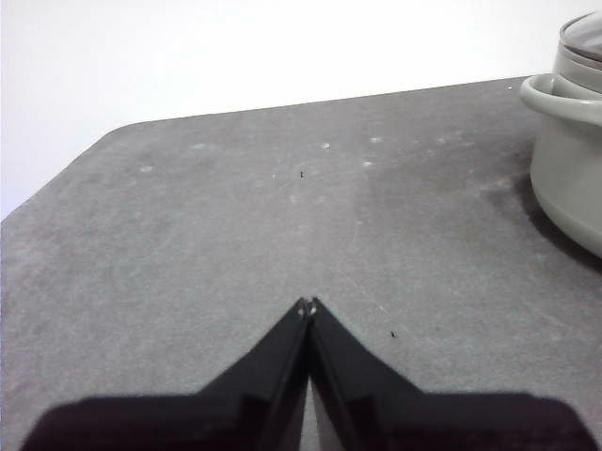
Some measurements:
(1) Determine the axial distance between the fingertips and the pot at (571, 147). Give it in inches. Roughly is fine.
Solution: 7in
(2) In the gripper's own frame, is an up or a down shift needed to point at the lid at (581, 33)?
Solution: up
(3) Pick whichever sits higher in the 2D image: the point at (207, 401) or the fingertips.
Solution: the fingertips
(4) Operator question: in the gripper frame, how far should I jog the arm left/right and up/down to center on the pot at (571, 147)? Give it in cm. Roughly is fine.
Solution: 17cm to the right, 2cm up
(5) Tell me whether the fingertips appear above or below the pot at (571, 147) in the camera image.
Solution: below
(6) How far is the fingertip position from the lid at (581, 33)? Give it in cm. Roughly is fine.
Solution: 34cm
